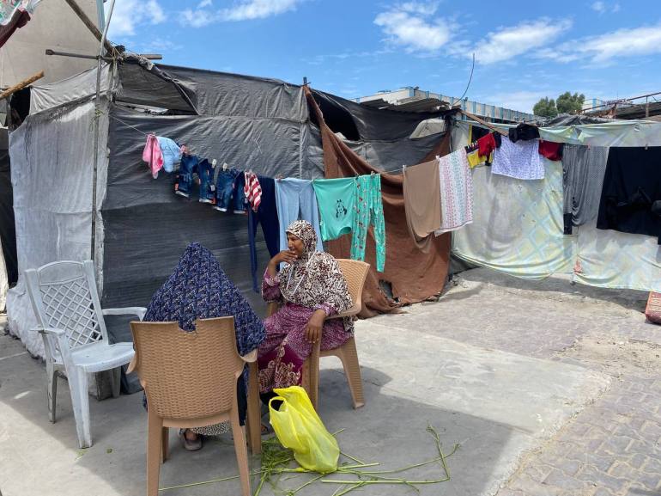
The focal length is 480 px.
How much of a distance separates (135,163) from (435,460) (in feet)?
10.3

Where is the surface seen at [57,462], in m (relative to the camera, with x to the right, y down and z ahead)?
(-1.62, 1.27, 2.88)

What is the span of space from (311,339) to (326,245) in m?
2.92

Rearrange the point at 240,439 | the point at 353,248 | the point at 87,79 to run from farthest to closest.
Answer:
1. the point at 353,248
2. the point at 87,79
3. the point at 240,439

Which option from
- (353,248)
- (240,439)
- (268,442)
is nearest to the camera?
(240,439)

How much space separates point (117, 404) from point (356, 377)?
1848mm

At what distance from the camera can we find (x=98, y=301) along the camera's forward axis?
12.2ft

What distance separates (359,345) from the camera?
4898 mm

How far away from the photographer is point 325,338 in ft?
11.0

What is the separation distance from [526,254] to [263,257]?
3944mm

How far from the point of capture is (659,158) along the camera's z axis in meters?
5.63

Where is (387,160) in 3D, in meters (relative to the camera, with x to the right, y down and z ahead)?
(0.77, -1.18, 6.50)

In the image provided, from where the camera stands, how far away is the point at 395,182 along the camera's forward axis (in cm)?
619

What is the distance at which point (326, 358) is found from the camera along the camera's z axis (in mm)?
4613

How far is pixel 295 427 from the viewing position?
258 cm

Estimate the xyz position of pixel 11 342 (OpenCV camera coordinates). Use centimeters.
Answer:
(-349, 103, 530)

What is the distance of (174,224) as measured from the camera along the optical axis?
4.29 meters

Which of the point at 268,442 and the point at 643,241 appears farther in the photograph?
the point at 643,241

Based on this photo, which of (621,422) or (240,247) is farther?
(240,247)

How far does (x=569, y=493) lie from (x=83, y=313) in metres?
3.41

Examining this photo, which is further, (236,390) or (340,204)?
(340,204)

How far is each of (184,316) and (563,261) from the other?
5.77 metres

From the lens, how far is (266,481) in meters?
2.63
